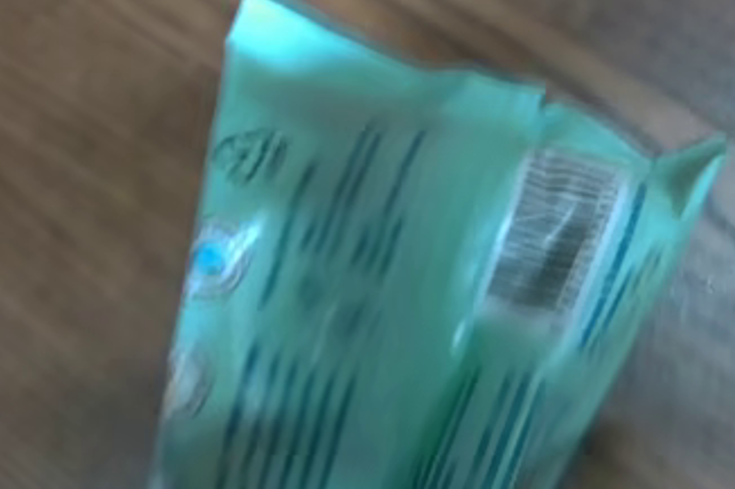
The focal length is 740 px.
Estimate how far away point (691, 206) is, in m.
0.118
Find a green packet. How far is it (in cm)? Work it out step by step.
Position in the image: (443, 228)
Opposite edges: (177, 330), (567, 459)
Apparent span = sqrt((567 - 177)**2 + (459 - 330)**2) = 411 px
True span ~ 6.0 cm
Depth = focal length * true span / apparent span = 740 * 6.0 / 411 = 10.8 cm
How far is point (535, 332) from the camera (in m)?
0.101
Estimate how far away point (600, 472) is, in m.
0.127
